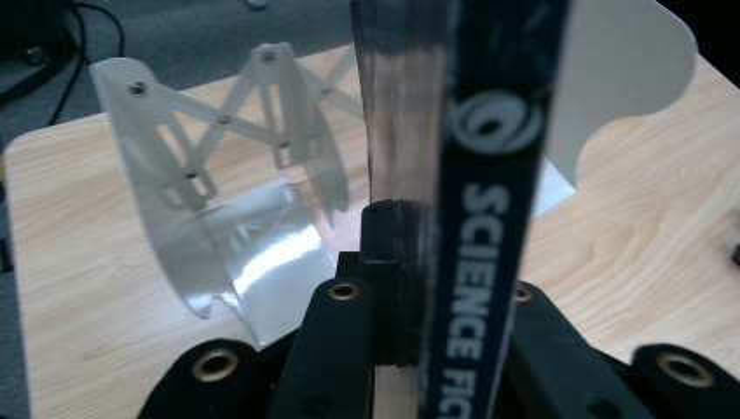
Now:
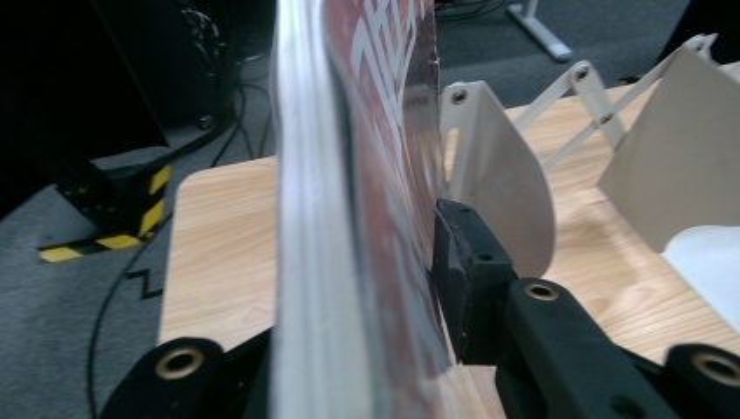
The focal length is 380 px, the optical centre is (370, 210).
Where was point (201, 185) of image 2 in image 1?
[34, 149]
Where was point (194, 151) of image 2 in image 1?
[28, 93]
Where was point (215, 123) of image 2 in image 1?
[48, 56]
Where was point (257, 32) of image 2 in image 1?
out of view
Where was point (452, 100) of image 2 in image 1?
[263, 60]
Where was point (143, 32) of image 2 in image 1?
out of view
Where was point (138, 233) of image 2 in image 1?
out of view
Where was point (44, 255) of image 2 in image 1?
out of view
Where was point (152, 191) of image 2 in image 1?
out of view
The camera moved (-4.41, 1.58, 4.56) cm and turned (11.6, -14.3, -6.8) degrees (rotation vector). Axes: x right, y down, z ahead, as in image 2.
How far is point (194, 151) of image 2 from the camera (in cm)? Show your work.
Match in image 1: (28, 93)
Lens distortion: small
With the camera's turn undone = (28, 93) rotated by (-11.6, 14.3, 6.8) degrees = (189, 158)
Disparity in y = 158 - 151 = 7 px, too small to triangulate
Depth ≈ 135.7 cm
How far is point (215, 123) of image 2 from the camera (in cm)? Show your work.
Match in image 1: (48, 56)
Lens distortion: small
With the camera's turn undone = (48, 56) rotated by (-11.6, 14.3, 6.8) degrees = (209, 131)
Disparity in y = 131 - 123 = 8 px, too small to triangulate
Depth ≈ 142.0 cm
